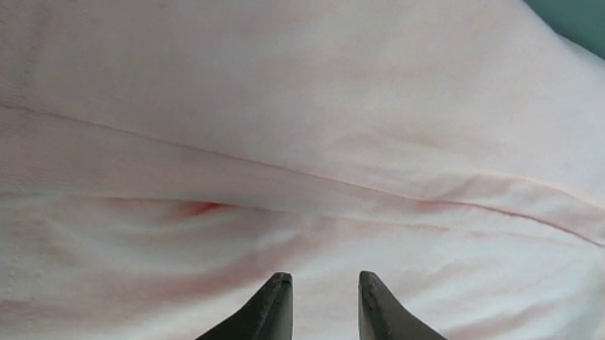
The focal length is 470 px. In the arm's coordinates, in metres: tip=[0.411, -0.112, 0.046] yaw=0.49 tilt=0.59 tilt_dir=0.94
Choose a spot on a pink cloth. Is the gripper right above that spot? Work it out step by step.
Pink cloth: pixel (353, 88)
Spot straight below the gripper: (289, 244)
Offset right in the picture: about 0.024 m
Offset up in the picture: about 0.052 m
Picture right, in the arm's axes = (cos(yaw), sin(yaw)) = (cos(0.49), sin(0.49)) = (0.882, 0.471)
Picture up, in the arm's axes = (-sin(yaw), cos(yaw)) = (-0.471, 0.882)
Move = offset right * picture right + offset up * picture up = 0.024 * (0.882, 0.471) + 0.052 * (-0.471, 0.882) = (-0.003, 0.057) m
Goal = tip + move = (0.411, -0.112) + (-0.003, 0.057) = (0.408, -0.055) m
Length of the move = sqrt((-0.003)^2 + 0.057^2) = 0.057 m
Lined up (within 0.02 m)? 0.057 >= 0.02, so no
